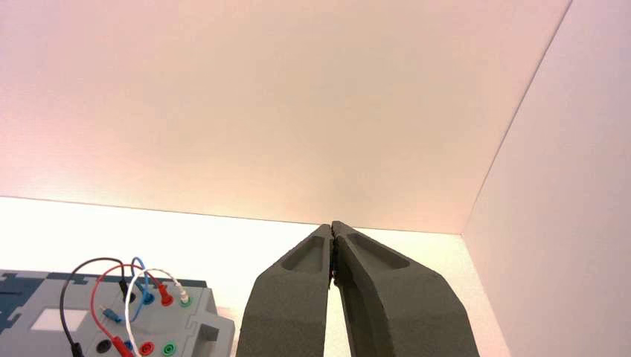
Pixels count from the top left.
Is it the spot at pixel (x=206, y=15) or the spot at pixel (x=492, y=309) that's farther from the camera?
The spot at pixel (x=492, y=309).
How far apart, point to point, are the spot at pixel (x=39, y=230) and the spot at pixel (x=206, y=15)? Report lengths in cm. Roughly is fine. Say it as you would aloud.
Forty-eight centimetres.
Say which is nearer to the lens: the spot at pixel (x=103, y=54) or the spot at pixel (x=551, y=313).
The spot at pixel (x=551, y=313).
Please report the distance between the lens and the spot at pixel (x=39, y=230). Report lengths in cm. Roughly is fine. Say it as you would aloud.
Fifty-five centimetres.
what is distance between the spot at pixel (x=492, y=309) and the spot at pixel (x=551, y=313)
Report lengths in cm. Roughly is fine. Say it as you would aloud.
Twelve centimetres.
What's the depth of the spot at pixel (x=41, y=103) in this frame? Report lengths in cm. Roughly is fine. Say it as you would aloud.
Fifty centimetres.
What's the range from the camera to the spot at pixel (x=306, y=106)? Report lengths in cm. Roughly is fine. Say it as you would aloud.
Forty-eight centimetres.
